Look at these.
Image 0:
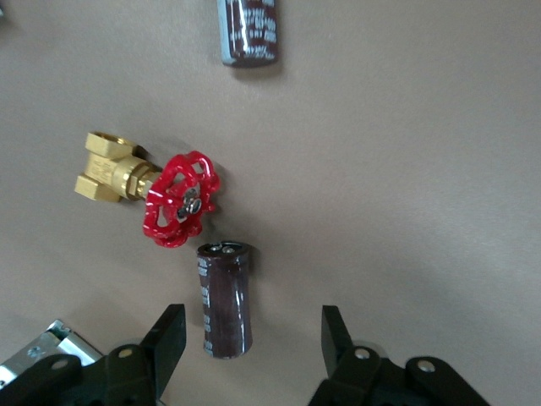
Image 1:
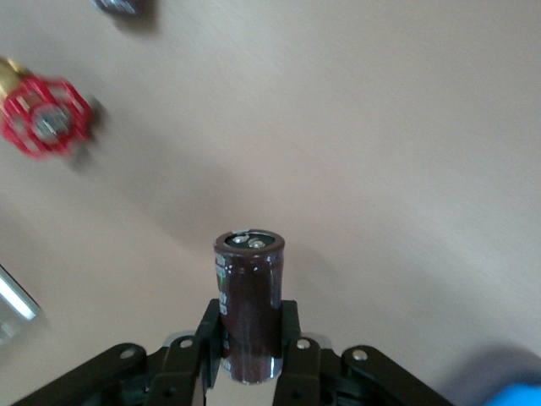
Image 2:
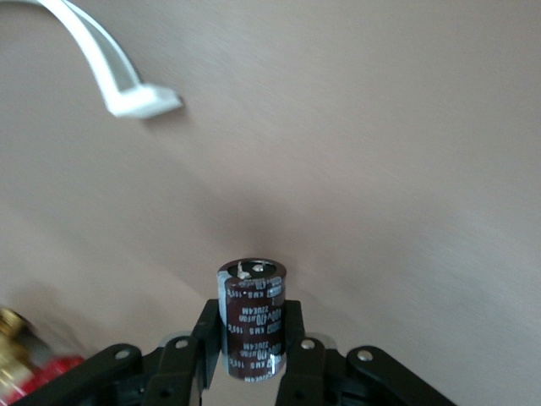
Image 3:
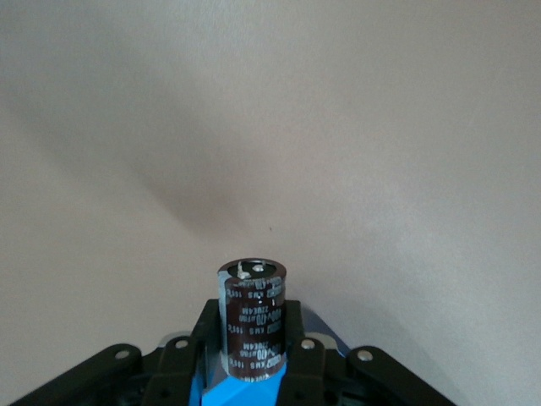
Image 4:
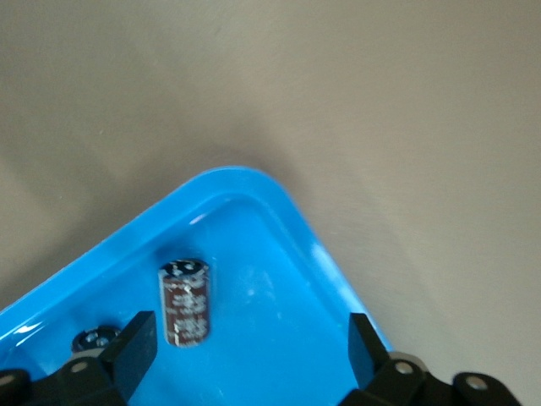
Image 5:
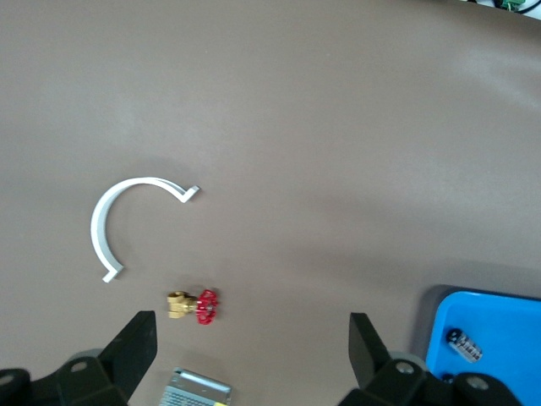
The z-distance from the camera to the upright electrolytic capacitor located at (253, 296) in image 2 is 13.1 cm.
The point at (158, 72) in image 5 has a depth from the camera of 47.9 cm.
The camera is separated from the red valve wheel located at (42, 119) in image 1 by 18.6 cm.
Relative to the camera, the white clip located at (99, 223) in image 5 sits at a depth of 49.2 cm.
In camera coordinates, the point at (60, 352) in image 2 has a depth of 20.4 cm.
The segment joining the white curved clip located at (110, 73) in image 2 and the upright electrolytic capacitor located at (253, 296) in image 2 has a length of 12.0 cm.
